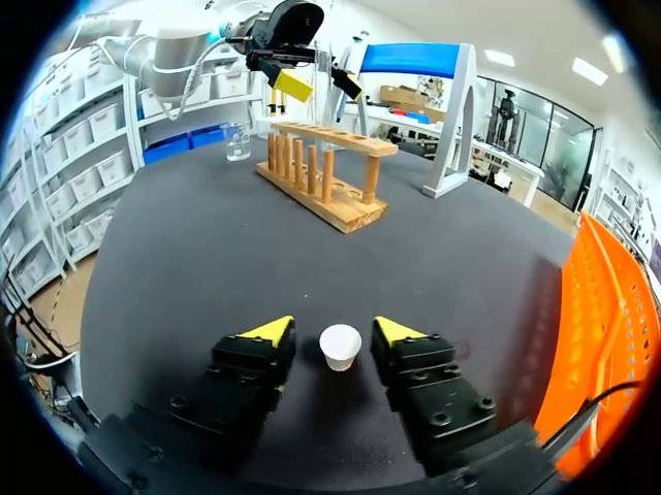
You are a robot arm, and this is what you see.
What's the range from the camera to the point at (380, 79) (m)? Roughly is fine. 2.75
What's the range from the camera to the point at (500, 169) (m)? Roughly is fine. 2.33
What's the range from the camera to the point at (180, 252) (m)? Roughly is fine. 0.18
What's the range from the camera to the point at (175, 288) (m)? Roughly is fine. 0.15
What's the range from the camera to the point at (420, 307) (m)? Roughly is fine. 0.15
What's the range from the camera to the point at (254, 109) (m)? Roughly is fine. 1.88
